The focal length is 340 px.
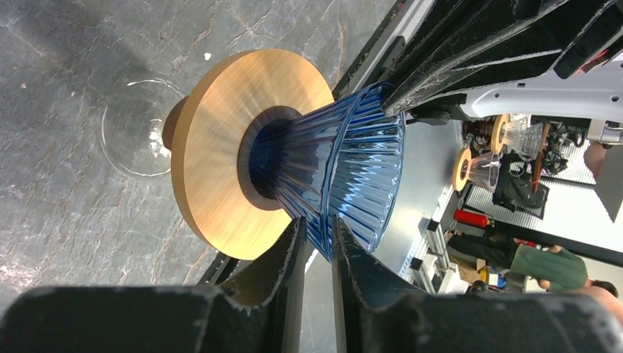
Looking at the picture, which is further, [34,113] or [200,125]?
[34,113]

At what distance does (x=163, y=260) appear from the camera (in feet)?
1.040

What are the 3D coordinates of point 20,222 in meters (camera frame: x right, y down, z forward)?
(-0.193, 0.031, 0.230)

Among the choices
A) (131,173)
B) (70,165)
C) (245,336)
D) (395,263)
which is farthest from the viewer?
(395,263)

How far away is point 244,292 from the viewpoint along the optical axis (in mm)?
71

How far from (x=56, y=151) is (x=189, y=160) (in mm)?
146

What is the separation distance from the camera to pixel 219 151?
0.166m

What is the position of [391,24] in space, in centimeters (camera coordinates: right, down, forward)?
(12.9, -24.6, 54.7)

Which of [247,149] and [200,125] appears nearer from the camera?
[200,125]

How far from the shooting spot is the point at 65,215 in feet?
0.818

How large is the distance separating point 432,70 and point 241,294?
124 mm

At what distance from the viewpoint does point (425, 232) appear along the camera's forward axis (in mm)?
875

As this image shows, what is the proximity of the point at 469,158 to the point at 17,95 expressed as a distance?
3.167 feet

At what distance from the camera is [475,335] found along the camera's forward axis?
3.0 cm

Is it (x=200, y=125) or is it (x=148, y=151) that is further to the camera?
(x=148, y=151)

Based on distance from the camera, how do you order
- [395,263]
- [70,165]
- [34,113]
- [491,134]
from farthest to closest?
[491,134], [395,263], [70,165], [34,113]

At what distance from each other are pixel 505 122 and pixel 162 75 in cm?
89.6

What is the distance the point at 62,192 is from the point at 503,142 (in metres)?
1.008

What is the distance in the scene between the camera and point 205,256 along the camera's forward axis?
1.162 ft

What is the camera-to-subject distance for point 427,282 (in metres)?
0.892

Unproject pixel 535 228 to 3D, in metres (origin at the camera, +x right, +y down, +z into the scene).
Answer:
(2.550, 0.591, 3.786)

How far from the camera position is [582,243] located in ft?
11.555

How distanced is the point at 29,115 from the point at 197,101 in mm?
146
